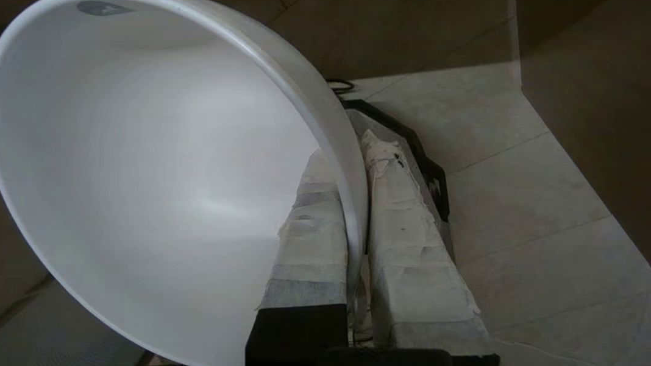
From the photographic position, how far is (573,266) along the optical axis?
1.321 metres

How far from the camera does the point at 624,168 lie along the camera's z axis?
0.478m

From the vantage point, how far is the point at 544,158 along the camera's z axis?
116.2cm

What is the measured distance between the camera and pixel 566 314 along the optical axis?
56.08 inches

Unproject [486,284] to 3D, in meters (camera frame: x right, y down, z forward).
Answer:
(0.579, 0.367, 1.429)

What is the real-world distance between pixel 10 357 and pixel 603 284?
174.9 cm

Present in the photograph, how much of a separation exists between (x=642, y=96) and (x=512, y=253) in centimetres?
103.6

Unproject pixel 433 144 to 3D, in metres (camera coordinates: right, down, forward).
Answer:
(0.330, -0.119, 1.208)

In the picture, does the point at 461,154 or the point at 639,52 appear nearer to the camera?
the point at 639,52

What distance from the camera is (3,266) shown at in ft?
3.359

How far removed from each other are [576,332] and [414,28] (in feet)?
4.107

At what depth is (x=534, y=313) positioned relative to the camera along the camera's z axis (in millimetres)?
1451

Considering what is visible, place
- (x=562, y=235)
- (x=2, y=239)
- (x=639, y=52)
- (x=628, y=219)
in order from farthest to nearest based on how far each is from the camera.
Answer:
(x=562, y=235)
(x=2, y=239)
(x=628, y=219)
(x=639, y=52)

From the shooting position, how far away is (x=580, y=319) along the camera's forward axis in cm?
142.2

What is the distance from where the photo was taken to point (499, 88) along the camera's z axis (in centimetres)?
109.3

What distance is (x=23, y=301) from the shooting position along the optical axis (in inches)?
41.20

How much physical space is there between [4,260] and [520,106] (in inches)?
57.48

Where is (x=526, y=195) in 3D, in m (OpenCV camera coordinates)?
(0.627, 0.040, 1.231)

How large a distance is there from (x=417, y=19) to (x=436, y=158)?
0.420 m

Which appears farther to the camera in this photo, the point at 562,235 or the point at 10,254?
the point at 562,235

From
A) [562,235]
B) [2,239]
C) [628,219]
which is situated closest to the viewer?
[628,219]

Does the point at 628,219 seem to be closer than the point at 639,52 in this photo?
No

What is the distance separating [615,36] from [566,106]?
0.242 meters
